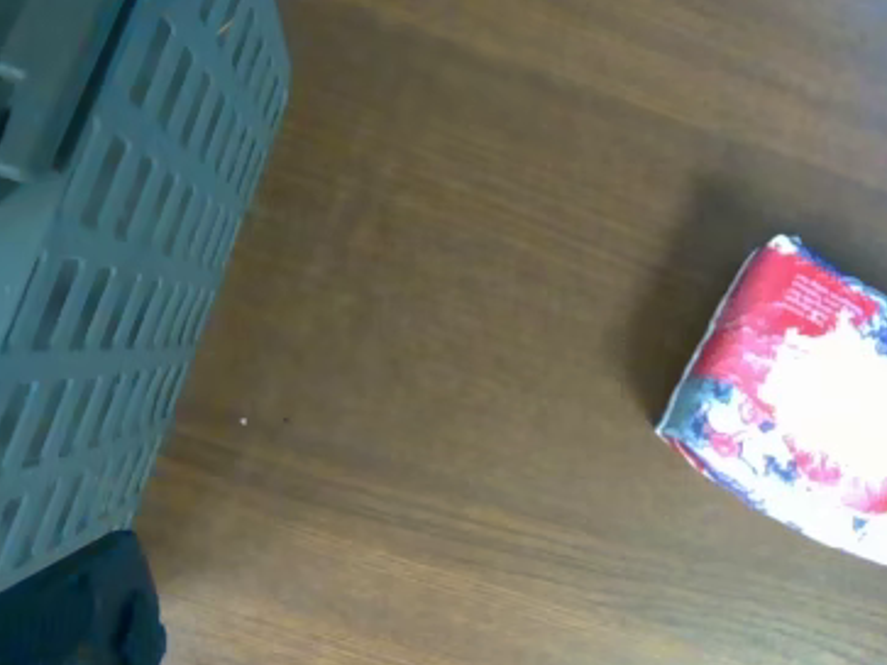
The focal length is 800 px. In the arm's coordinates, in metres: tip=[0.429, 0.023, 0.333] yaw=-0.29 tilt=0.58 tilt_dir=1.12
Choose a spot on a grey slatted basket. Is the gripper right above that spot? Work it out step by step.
Grey slatted basket: at (6, 453)
Going straight down, the gripper lands at: (485, 425)
Offset right in the picture ~ -0.131 m
Offset up in the picture ~ 0.003 m
Picture right, in the arm's axes = (cos(yaw), sin(yaw)) = (cos(-0.29), sin(-0.29)) = (0.958, -0.286)
Picture up, in the arm's axes = (-sin(yaw), cos(yaw)) = (0.286, 0.958)
Move = offset right * picture right + offset up * picture up = -0.131 * (0.958, -0.286) + 0.003 * (0.286, 0.958) = (-0.125, 0.040) m
Target = tip + move = (0.429, 0.023) + (-0.125, 0.040) = (0.304, 0.063) m
Distance to move = sqrt((-0.125)**2 + 0.040**2) = 0.131 m
Lined up (within 0.02 m)? 0.131 >= 0.02, so no
